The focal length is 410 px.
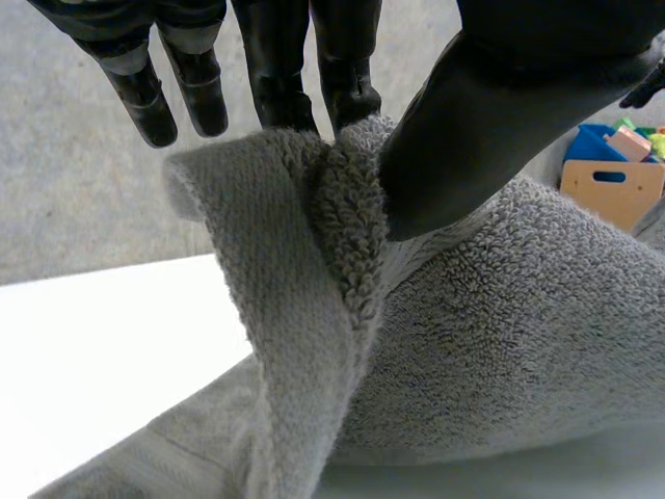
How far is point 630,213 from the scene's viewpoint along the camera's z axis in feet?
4.253

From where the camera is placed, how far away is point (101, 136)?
25.05 inches

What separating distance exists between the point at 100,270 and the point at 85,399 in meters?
0.383

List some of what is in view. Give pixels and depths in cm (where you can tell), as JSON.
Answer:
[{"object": "towel", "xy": [488, 344]}, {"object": "wooden box", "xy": [613, 187], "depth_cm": 131.1}]

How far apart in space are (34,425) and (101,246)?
409mm

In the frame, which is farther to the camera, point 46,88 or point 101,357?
point 46,88

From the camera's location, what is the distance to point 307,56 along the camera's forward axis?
31.25 inches

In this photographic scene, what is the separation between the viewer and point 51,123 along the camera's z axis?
598mm

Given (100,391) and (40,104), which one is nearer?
(100,391)

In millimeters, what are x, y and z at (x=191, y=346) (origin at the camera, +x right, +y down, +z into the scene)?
(-153, 101, 438)

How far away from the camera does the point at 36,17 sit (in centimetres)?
56.4

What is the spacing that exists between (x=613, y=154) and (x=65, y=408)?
156.1 centimetres

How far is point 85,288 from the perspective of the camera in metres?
0.600

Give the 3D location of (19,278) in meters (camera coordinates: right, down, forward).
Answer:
(-0.481, 0.038, 0.618)

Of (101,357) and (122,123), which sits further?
(122,123)

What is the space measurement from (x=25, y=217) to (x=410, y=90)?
80.3 centimetres

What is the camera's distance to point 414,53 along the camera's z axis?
36.89 inches

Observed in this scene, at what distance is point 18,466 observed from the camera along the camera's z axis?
0.284m
